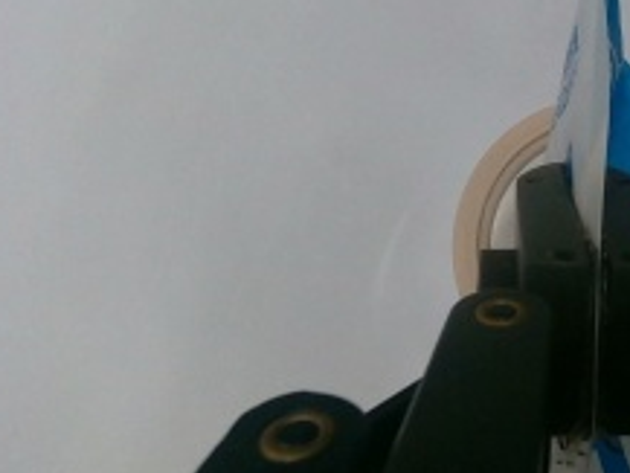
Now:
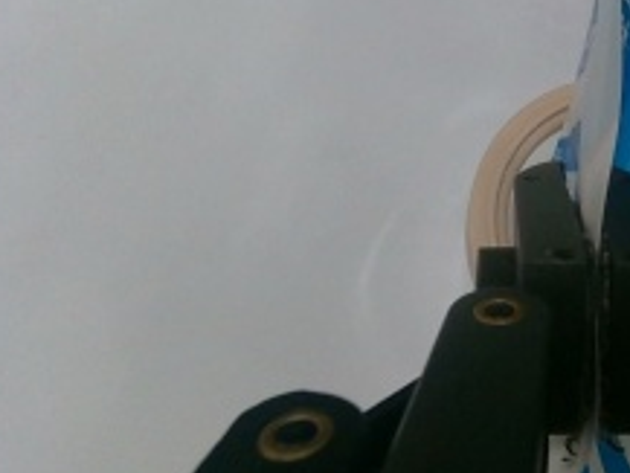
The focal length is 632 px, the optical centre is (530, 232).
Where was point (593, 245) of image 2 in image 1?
on the gripper
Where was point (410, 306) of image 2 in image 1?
[421, 307]
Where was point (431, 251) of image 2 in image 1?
[437, 251]
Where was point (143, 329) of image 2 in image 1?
[177, 344]
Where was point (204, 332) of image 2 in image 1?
[232, 344]
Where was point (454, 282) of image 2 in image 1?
[461, 281]
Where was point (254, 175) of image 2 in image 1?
[261, 190]
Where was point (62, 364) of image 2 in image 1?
[110, 381]
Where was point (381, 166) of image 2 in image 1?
[382, 171]
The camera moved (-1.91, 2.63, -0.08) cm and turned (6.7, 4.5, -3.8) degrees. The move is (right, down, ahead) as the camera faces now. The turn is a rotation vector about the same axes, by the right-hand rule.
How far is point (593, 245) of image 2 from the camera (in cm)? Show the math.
Match in image 1: it moves with the camera, so can't triangulate
Estimated depth ~ 9.6 cm
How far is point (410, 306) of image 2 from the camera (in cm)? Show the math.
Match in image 1: (421, 307)
Lens distortion: small
Without the rotation = (421, 307) rotated by (-6.7, -4.5, 3.8) degrees = (359, 376)
Shift in y = 376 - 306 = 70 px
Pixels from centre = 376 - 232 = 144 px
Depth = (focal length * move down - pixels from centre * move ahead) / shift = (632 * 2.63 - 144 * (-0.08)) / 70 = (1662.16 - (-11.52)) / 70 = 1673.68 / 70 = 23.9 cm
